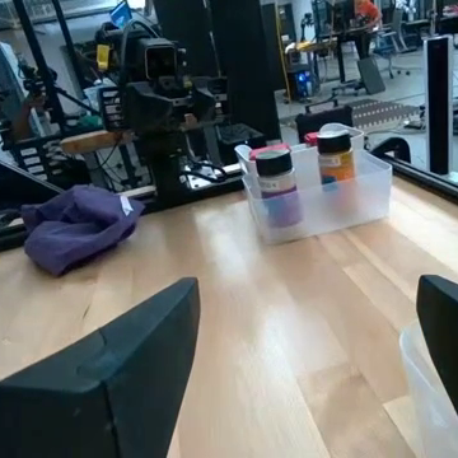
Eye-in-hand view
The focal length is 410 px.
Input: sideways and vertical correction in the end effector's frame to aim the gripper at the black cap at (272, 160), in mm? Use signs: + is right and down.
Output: [-4, 48]
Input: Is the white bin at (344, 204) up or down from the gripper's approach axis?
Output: down
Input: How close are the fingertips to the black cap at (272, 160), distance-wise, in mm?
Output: 407
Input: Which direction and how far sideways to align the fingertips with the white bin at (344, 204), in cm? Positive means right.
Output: 9.0
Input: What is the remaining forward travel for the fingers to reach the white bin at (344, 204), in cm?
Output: 41.8
